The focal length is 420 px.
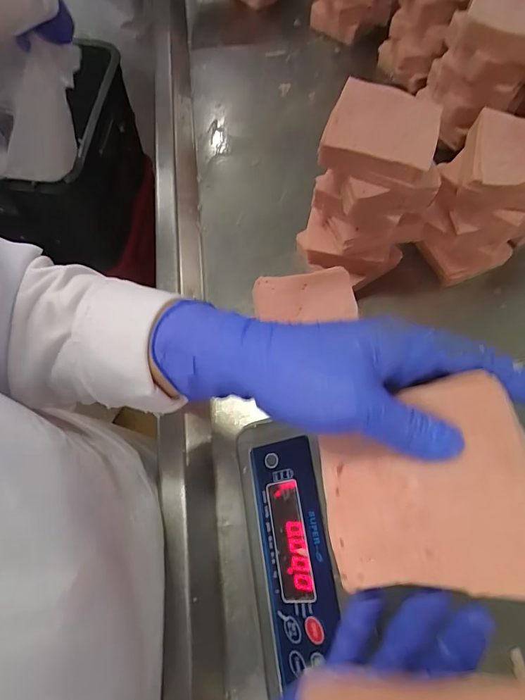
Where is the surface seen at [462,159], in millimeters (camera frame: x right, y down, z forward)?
(202, -193, 429)

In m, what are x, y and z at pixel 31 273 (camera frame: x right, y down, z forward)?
(-0.145, -0.048, 0.266)

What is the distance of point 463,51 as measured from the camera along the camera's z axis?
492 mm

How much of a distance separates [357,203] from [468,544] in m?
0.30

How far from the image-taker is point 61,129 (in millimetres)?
613

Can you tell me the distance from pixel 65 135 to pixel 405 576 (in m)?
0.70

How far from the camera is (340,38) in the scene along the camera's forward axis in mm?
731

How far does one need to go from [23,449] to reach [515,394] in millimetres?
238

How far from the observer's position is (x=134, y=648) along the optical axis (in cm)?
27.3

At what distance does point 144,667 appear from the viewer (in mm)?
292

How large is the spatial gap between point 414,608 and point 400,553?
0.04 metres

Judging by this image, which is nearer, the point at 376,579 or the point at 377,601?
the point at 376,579

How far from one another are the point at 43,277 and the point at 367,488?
22.6 centimetres

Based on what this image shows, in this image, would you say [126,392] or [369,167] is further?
[369,167]

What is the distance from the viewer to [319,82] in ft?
2.28

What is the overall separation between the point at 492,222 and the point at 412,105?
0.14 meters

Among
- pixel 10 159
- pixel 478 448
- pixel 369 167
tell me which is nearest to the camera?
pixel 478 448

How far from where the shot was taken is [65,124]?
1.976 ft

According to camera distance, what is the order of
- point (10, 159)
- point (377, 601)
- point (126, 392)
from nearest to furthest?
point (377, 601)
point (126, 392)
point (10, 159)

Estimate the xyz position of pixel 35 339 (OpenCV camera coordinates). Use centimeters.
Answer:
(-13.4, -0.6, 25.1)

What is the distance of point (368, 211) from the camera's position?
1.321 feet

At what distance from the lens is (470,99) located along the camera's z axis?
518 mm
